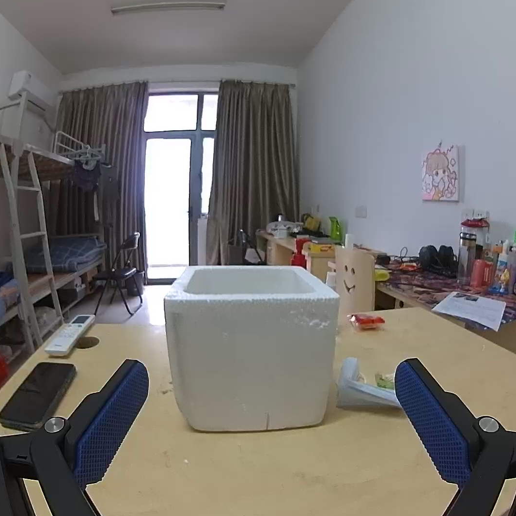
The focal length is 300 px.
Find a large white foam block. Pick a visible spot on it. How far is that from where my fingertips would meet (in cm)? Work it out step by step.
Where the fingertips would meet: pixel (270, 352), depth ~ 13.1 cm
Large white foam block: pixel (250, 335), depth ~ 28.4 cm
Forward = object depth - fingertip depth = 28.4 - 13.1 = 15.3 cm
Right of the fingertips ~ -1.9 cm
Down from the fingertips ~ 2.4 cm
Straight-line distance = sqrt(forward**2 + right**2 + down**2) = sqrt(15.3**2 + (-1.9)**2 + 2.4**2) = 15.6 cm
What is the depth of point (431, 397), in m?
0.08
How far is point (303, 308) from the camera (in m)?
0.29
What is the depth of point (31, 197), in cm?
271.7
